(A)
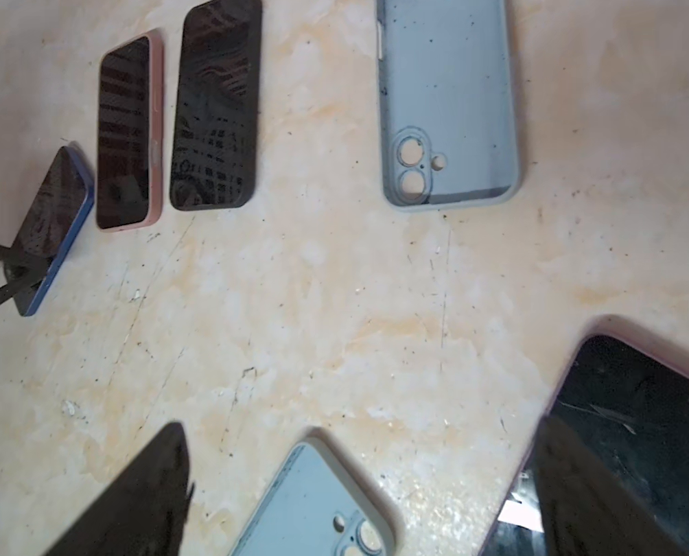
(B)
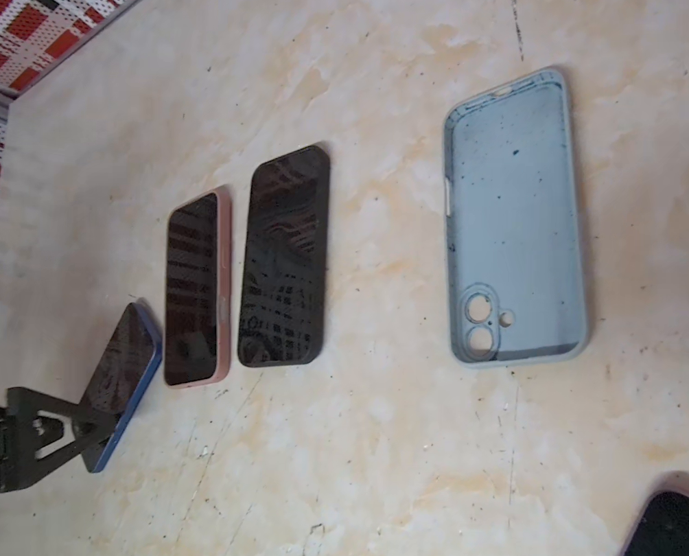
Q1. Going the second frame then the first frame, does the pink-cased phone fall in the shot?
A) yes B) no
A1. B

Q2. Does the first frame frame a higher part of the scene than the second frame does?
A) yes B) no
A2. B

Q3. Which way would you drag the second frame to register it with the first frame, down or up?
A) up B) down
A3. A

